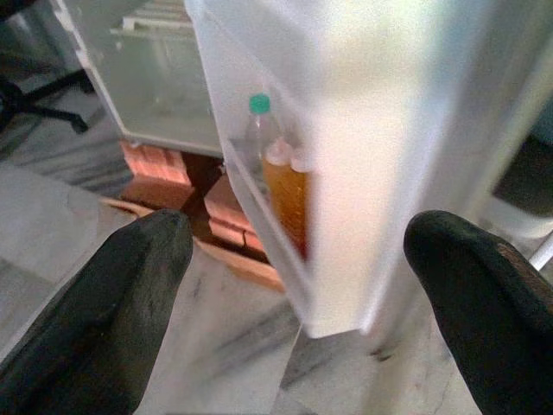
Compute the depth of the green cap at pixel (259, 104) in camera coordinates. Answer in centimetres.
44.7cm
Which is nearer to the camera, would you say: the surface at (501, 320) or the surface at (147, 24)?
the surface at (501, 320)
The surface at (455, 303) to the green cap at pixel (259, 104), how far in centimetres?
40.5cm
